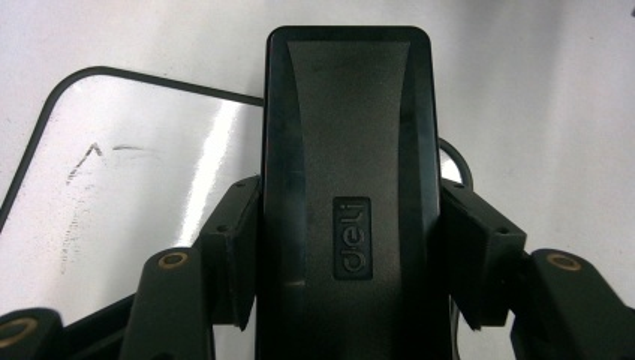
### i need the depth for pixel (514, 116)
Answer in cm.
12.5cm

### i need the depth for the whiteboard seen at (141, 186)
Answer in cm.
11.8cm

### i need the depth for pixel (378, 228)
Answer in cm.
7.8cm

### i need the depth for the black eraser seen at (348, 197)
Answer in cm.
8.0cm

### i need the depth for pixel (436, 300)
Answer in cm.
7.6cm

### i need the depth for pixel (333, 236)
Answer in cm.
7.8cm

